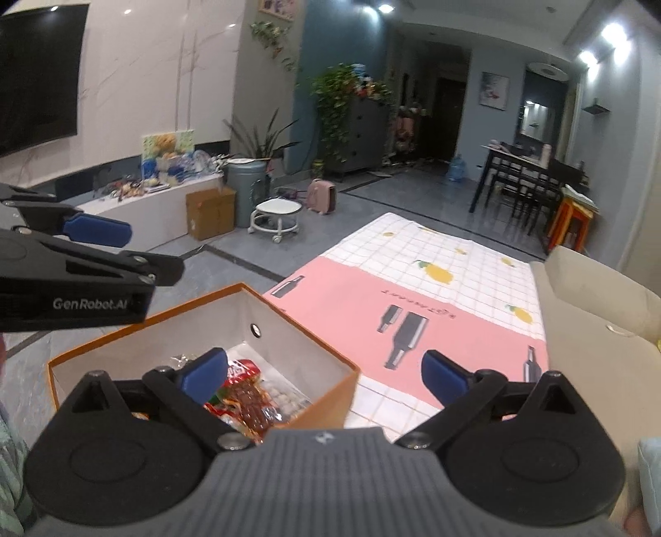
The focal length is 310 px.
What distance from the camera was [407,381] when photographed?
0.45 m

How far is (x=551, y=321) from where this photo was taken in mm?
641

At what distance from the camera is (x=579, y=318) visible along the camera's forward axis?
2.176ft

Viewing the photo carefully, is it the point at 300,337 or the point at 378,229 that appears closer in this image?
the point at 300,337

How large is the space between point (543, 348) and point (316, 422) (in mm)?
544

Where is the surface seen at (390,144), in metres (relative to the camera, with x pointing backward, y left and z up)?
(-4.252, -0.954, 2.003)

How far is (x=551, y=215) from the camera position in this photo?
2.66 metres

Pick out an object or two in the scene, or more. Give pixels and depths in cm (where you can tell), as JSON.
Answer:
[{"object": "snacks", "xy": [248, 403], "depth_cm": 33.1}, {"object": "orange-edged cardboard box", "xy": [331, 386]}]

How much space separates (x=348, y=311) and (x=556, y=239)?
255.7cm

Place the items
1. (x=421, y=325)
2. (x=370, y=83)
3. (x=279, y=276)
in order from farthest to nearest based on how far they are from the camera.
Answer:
(x=370, y=83) > (x=279, y=276) > (x=421, y=325)

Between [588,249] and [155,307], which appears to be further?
[588,249]

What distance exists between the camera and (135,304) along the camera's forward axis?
9.8cm

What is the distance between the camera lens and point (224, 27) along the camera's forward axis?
1466 mm

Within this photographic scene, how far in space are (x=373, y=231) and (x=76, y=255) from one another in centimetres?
92.0

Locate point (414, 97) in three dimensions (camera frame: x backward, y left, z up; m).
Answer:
(-4.829, -1.632, 3.334)

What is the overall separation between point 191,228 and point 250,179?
1.474ft

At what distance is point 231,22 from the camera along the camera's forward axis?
148.0cm

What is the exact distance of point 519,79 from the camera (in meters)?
3.29
